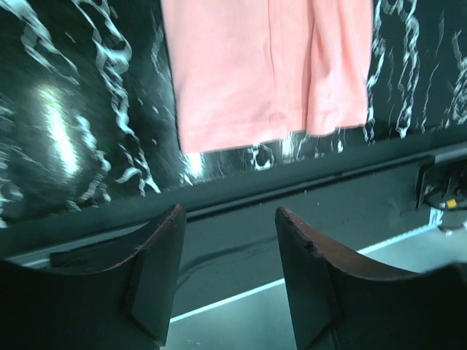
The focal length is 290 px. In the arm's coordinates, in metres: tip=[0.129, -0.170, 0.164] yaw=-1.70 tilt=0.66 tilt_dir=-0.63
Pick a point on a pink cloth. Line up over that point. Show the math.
Pink cloth: at (265, 69)
Where the gripper would land: (179, 154)
Gap right in the image ≈ 0.088 m
Gap up in the image ≈ 0.082 m
Image right, in the arm's axes = (cos(yaw), sin(yaw)) = (cos(-1.70), sin(-1.70)) = (-0.129, -0.992)
Image up, in the arm's axes = (-sin(yaw), cos(yaw)) = (0.992, -0.129)
Move = gap right × image right + gap up × image up = 0.088 × (-0.129, -0.992) + 0.082 × (0.992, -0.129) = (0.070, -0.098) m
New position = tip + move = (0.129, -0.170) + (0.070, -0.098) = (0.199, -0.268) m
Distance to move = √(0.070² + (-0.098)²) = 0.120 m
Lined up to begin with (within 0.02 m)? 0.120 ≥ 0.02, so no
